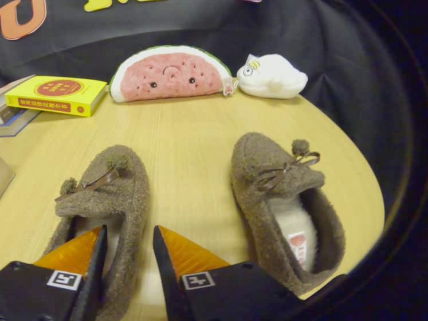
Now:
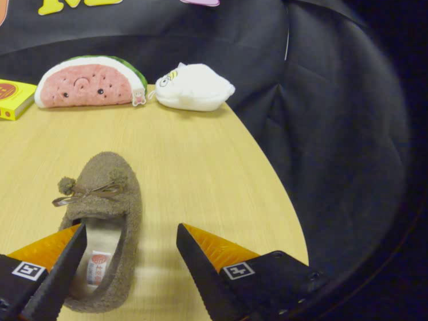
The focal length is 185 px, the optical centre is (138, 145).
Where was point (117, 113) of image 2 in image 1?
[206, 104]
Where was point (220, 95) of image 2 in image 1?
[300, 82]
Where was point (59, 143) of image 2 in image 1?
[170, 134]
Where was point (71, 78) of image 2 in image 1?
[158, 66]
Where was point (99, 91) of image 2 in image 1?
[191, 80]
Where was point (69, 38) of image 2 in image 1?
[126, 33]
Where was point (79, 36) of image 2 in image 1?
[137, 32]
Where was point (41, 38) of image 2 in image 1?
[93, 34]
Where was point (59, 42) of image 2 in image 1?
[116, 38]
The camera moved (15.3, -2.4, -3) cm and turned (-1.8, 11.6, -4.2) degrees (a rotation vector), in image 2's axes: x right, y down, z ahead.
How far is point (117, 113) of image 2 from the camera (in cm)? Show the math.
Same point in image 1: (206, 104)
Lens distortion: too large to triangulate
Depth ≈ 46.8 cm
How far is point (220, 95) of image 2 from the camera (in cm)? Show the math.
Same point in image 1: (300, 82)
Lens distortion: too large to triangulate
Depth ≈ 40.7 cm
